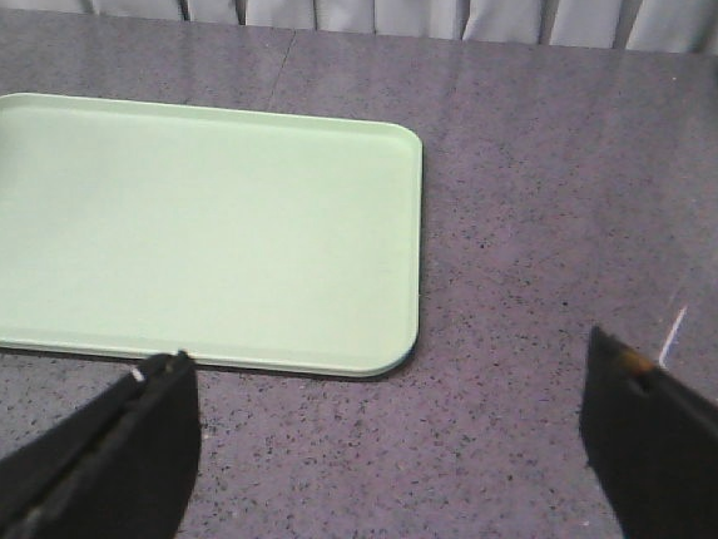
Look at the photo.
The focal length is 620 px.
If the end effector travels 60 cm straight along where it's pointed, does it stop short of the tray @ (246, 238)?
No
What lateral correction lines the TCP up with the tray, in cm? Just the number. Positive means right.
-9.4
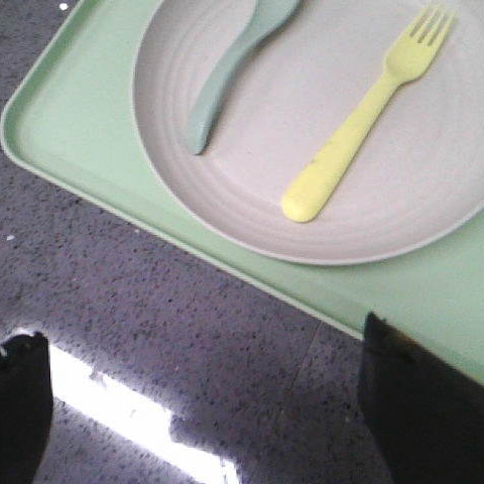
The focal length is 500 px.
If the end effector travels 20 cm straight along where it's pointed, does it stop short of the pale green spoon?
Yes
What lateral correction lines the TCP up with the plate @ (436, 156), in cm? Just the number. Use signs: + is right.
+13.8
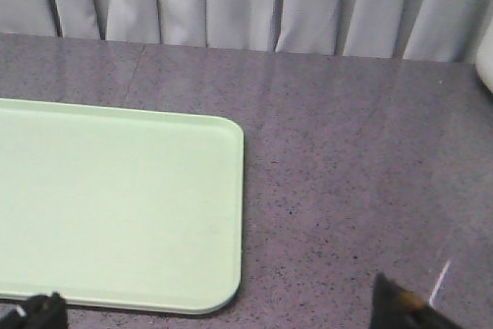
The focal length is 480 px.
If the end effector travels 10 cm straight along where it's pointed, does it stop short of the tray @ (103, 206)?
Yes
What lateral correction lines the TCP up with the tray, in cm? Just the number. Use signs: + is right.
-9.6
